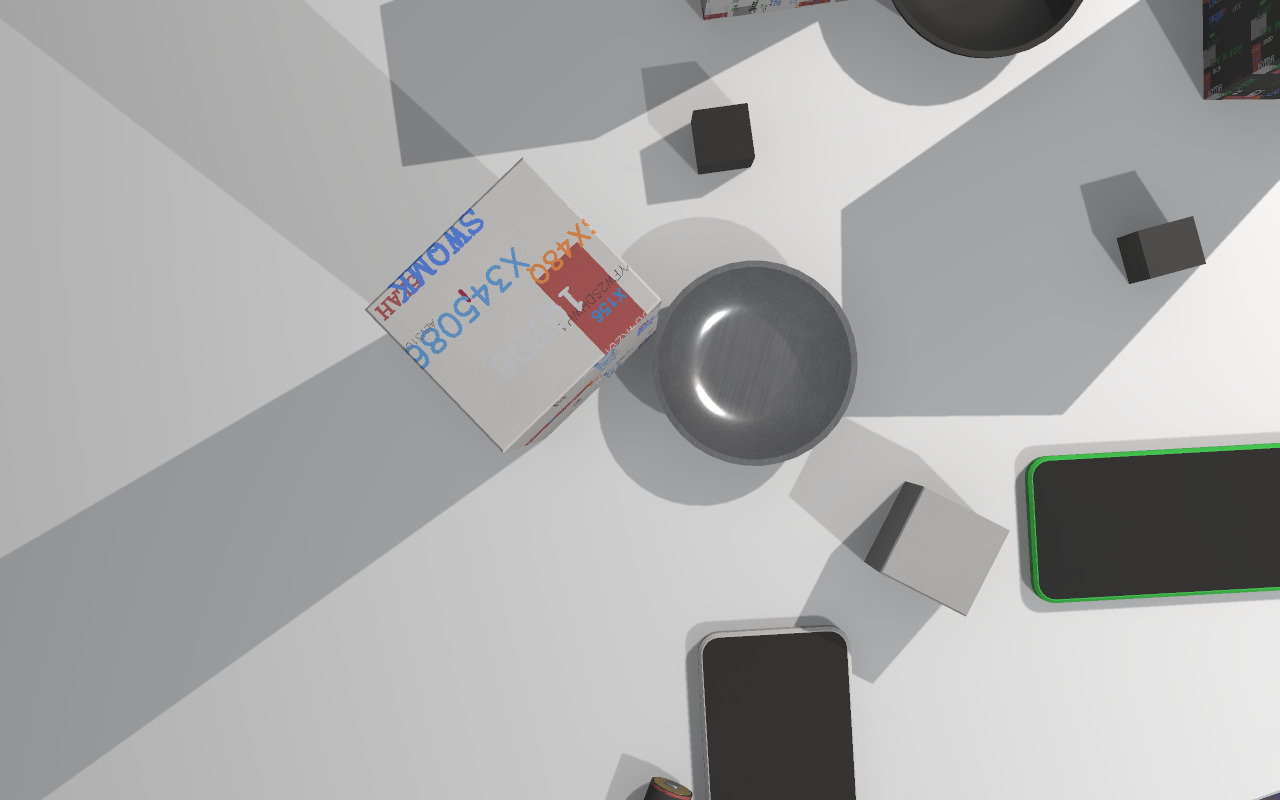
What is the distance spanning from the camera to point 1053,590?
24.85 inches

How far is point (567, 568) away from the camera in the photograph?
2.098 feet

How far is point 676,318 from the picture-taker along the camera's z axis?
0.620 meters

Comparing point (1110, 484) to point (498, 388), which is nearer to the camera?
point (498, 388)

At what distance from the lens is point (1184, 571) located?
63.1 centimetres

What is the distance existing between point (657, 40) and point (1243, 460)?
1.134 feet

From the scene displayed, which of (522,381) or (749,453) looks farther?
(749,453)

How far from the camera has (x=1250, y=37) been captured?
59.0 centimetres

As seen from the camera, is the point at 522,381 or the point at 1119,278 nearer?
the point at 522,381

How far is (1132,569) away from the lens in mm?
631

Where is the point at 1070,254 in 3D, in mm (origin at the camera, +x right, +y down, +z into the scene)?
(208, -70, 640)

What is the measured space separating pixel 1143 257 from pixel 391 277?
35.5 centimetres

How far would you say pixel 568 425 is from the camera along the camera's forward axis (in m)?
0.640

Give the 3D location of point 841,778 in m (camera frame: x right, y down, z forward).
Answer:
(0.096, 0.180, 0.631)

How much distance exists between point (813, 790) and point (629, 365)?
221 mm

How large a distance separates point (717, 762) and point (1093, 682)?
0.186 m

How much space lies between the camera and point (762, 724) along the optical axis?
0.631m
